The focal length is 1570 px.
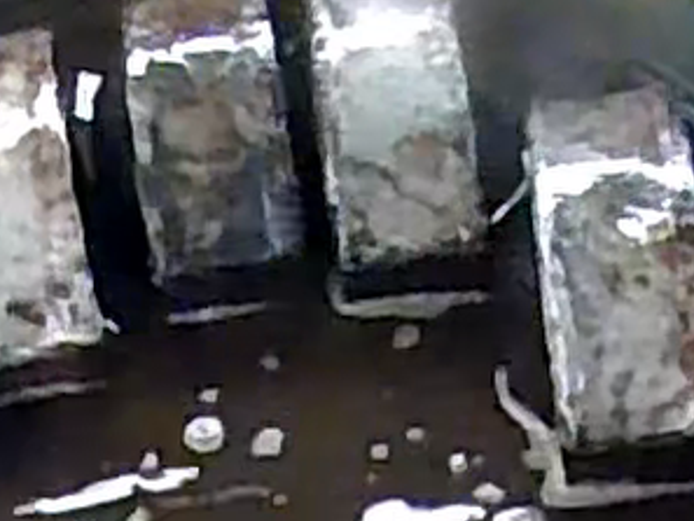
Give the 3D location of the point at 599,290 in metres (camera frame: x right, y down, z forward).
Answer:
(0.090, 0.011, 0.555)

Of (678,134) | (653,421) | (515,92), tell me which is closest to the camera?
(653,421)

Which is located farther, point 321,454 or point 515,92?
point 515,92

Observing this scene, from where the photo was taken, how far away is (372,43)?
628 millimetres

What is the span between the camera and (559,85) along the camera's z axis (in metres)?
0.651

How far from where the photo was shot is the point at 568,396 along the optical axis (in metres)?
0.546

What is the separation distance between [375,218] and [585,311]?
93 mm

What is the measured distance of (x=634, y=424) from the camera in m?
0.539

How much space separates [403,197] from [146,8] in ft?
0.463

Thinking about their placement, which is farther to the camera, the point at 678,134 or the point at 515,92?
the point at 515,92

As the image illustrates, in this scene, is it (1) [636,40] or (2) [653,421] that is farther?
(1) [636,40]

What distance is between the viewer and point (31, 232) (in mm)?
592

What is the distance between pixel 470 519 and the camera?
1.851 ft

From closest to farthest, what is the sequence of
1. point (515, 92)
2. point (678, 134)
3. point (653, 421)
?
point (653, 421) < point (678, 134) < point (515, 92)

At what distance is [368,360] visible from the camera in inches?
23.86

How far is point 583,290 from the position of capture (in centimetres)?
55.6

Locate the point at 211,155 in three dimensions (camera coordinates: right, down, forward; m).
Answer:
(-0.052, -0.041, 0.613)

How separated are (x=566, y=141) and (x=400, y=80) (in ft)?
0.231

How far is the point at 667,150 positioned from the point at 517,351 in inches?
3.71

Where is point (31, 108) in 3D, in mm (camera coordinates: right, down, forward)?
(-124, -60, 628)

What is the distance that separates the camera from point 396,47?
626 mm

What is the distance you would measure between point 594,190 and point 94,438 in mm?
210

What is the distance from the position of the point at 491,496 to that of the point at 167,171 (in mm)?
177
